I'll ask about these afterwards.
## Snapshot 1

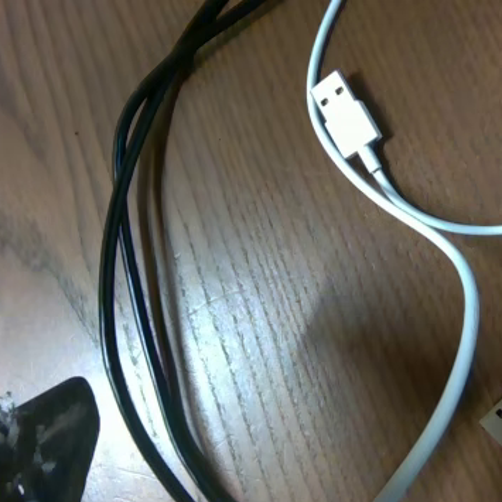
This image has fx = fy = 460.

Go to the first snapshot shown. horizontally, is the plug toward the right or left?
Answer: right
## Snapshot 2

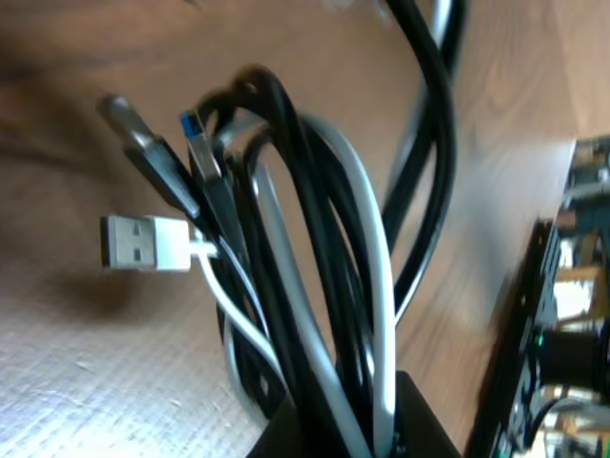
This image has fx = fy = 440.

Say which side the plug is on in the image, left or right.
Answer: left
